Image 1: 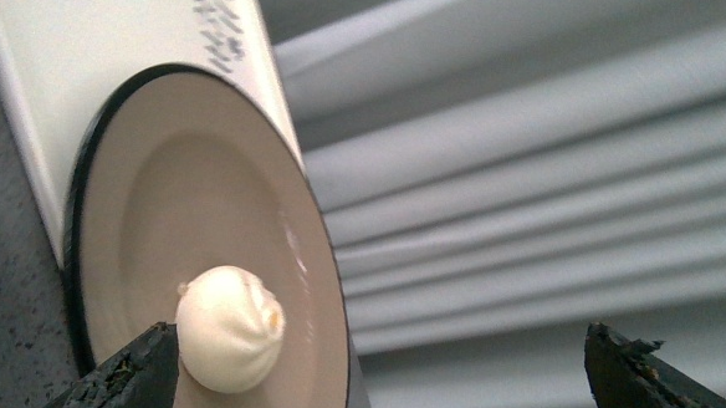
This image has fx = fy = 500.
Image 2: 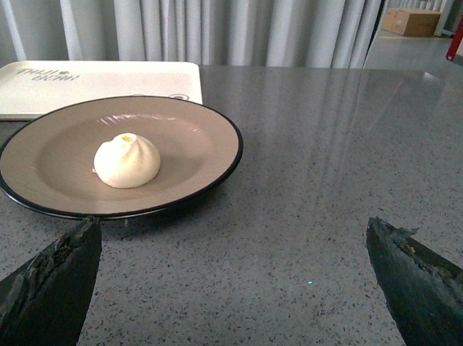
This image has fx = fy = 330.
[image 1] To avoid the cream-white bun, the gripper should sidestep right.
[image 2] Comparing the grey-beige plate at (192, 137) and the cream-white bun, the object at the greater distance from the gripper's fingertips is the grey-beige plate.
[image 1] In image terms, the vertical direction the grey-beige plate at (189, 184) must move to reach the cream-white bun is down.
